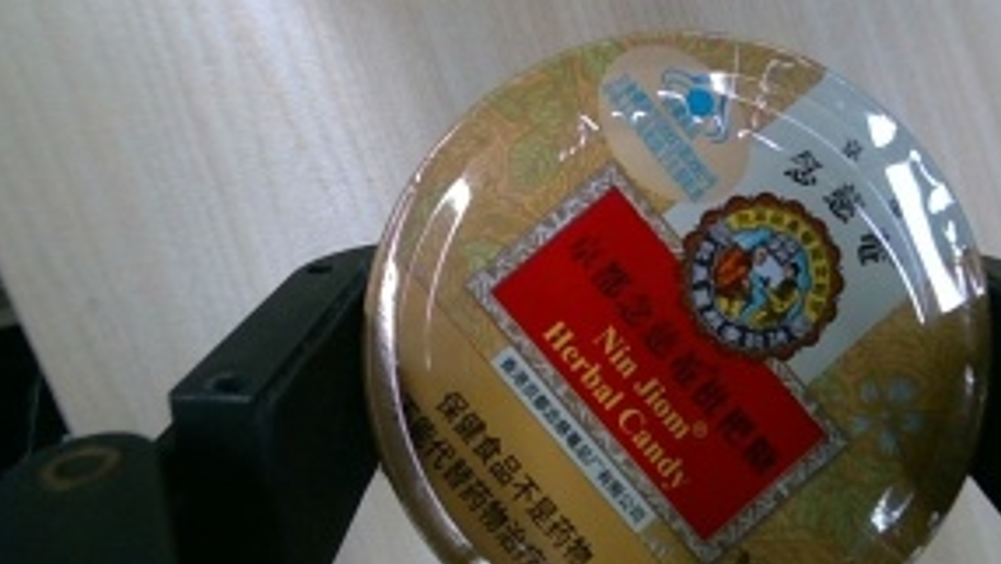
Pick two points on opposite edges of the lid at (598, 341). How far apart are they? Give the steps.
Actual span ≈ 6.6 cm
Opposite edges: (372, 341), (985, 341)
Span in pixels = 985 - 372 = 613 px
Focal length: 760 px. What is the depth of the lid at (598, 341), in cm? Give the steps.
Depth = focal length · actual span / span in pixels = 760 · 6.6 / 613 = 8.2 cm
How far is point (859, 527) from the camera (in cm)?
8.1
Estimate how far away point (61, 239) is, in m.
0.17
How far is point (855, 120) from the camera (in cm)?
8.0
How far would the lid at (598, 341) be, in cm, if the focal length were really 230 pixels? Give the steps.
Depth = focal length · actual span / span in pixels = 230 · 6.6 / 613 = 2.5 cm
